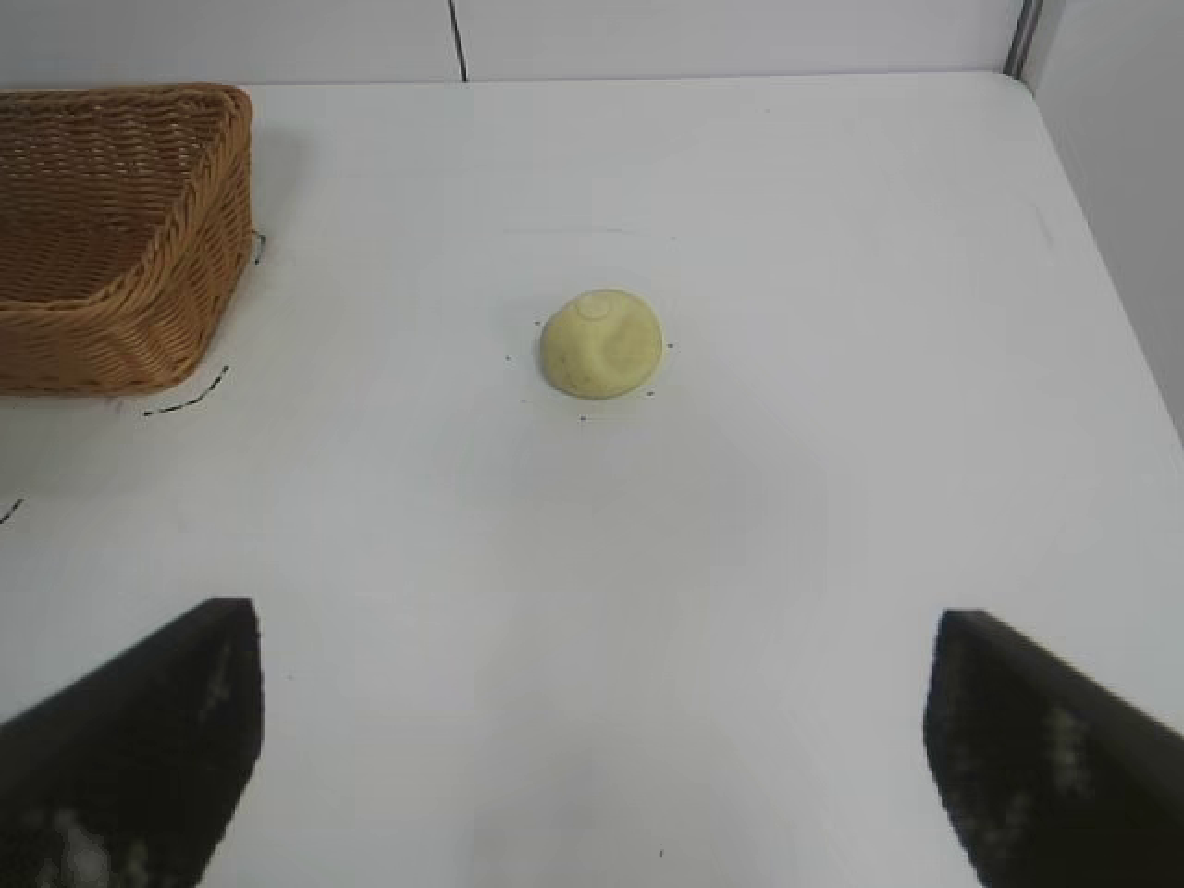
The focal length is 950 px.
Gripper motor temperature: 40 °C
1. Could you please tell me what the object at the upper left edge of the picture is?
A brown wicker basket
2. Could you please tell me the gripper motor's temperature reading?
The gripper motor temperature reading is 40 °C.
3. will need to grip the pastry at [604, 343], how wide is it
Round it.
3 inches
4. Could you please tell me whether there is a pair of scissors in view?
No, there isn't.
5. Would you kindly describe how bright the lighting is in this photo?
Bright and fairly even
